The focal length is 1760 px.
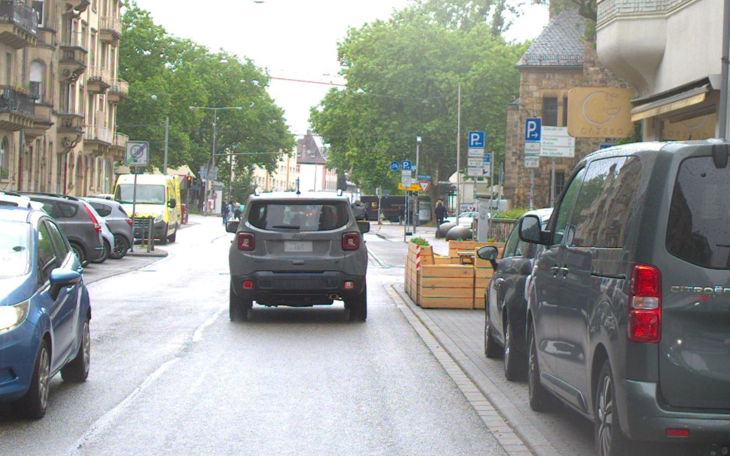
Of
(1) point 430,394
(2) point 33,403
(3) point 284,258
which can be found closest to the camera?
(2) point 33,403

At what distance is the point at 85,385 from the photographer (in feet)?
46.9

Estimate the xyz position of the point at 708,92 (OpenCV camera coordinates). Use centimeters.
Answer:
(494, -195, 2548)

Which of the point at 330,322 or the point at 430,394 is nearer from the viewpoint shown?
the point at 430,394

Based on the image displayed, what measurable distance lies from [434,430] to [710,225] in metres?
3.43

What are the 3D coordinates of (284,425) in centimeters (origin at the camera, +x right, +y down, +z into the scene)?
(-54, 133, 1191)

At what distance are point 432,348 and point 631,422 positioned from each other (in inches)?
373

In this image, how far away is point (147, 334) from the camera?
796 inches

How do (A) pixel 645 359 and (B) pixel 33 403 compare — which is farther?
(B) pixel 33 403

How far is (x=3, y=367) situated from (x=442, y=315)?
1309cm

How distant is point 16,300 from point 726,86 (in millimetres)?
14982

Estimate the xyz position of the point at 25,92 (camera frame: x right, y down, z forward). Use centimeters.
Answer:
(-1441, -570, 7461)

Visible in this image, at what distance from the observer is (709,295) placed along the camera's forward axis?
8.98 metres

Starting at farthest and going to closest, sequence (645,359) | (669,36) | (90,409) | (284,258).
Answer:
1. (669,36)
2. (284,258)
3. (90,409)
4. (645,359)

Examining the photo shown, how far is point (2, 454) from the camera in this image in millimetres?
10440

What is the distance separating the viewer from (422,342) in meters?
19.6

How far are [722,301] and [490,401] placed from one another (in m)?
4.78

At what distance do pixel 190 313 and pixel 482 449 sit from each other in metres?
13.4

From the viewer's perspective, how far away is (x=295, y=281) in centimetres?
2179

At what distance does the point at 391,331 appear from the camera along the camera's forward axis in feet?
69.4

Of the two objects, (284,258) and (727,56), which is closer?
(284,258)

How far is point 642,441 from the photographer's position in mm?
9022

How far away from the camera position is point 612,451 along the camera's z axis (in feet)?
32.5
